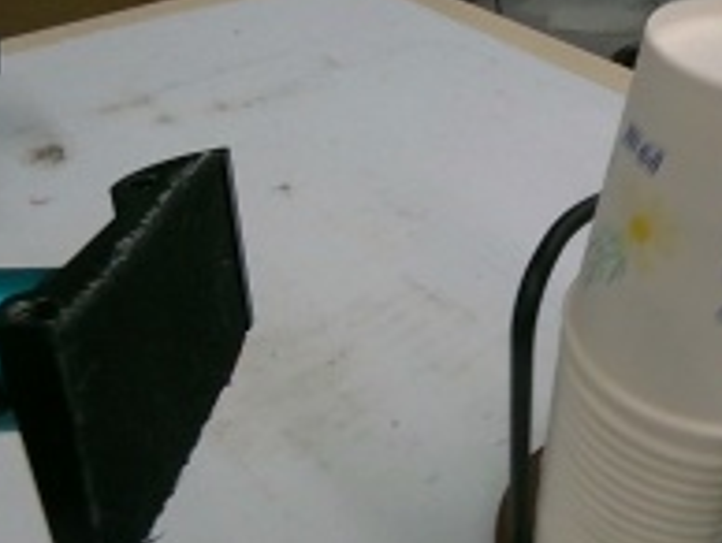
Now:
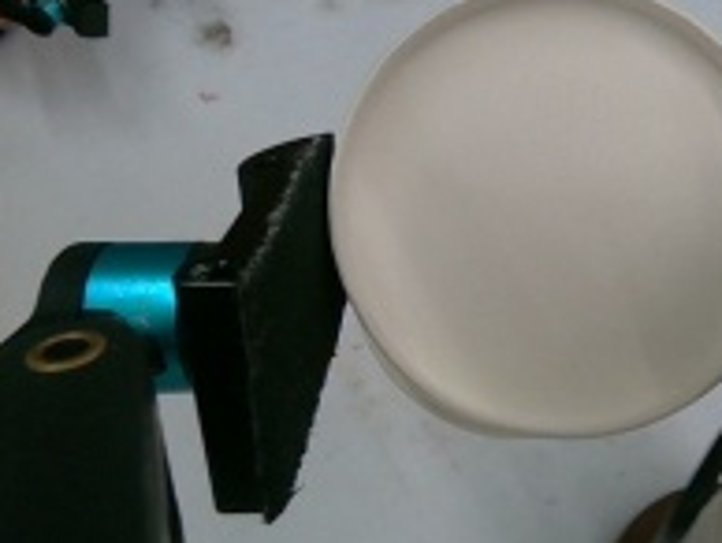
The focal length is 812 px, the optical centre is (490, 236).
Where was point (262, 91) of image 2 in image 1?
[96, 190]
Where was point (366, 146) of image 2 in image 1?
moved
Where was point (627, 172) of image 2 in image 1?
out of view
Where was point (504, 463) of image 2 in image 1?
[377, 455]
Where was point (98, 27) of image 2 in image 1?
out of view
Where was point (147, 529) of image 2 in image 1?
on the gripper
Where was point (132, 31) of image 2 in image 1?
out of view
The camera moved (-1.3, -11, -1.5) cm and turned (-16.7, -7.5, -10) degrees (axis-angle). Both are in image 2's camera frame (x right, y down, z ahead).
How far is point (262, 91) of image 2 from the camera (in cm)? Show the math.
Match in image 1: (96, 190)
Lens distortion: small
Without the rotation = (96, 190) rotated by (16.7, 7.5, 10) degrees = (232, -110)
Disparity in y = -110 − 91 = -201 px
Pixels from centre = -110 − 236 = -346 px
Depth = (focal length × move down − pixels from centre × move ahead) / disparity = (812 × (-11) − (-346) × (-1.5)) / (-201) = (-8932 − 519) / (-201) = -9451 / (-201) = 47.0 cm
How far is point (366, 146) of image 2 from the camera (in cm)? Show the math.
Match in image 1: it moved, so can't triangulate
Depth by eye ≈ 10.1 cm
